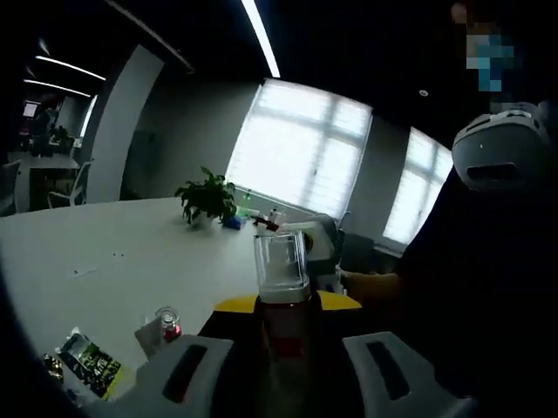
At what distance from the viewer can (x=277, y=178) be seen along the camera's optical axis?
8.431 ft

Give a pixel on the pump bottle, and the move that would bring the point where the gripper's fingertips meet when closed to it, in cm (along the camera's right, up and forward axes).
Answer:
(282, 296), offset (0.3, -0.1, -2.5)

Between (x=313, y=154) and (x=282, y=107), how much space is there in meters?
0.872

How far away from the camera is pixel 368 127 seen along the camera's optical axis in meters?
2.307

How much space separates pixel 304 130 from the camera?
8.047 ft

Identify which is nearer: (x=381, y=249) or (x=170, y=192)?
(x=381, y=249)

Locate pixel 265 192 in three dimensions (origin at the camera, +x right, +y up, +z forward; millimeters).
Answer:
(-243, 237, 2608)

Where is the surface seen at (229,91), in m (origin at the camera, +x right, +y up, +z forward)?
(-0.871, 1.941, 2.504)

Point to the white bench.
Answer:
(104, 260)

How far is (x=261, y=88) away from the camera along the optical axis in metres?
2.469

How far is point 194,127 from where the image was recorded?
2.611 meters

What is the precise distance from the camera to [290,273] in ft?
0.342

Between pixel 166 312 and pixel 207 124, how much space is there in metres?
2.994

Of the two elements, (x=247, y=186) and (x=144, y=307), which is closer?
(x=144, y=307)

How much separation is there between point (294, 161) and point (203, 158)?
1412 mm

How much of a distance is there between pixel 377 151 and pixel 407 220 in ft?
3.696

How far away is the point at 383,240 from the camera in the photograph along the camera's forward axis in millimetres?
2402

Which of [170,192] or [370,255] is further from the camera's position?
[170,192]

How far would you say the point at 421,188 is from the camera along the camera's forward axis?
2225 millimetres
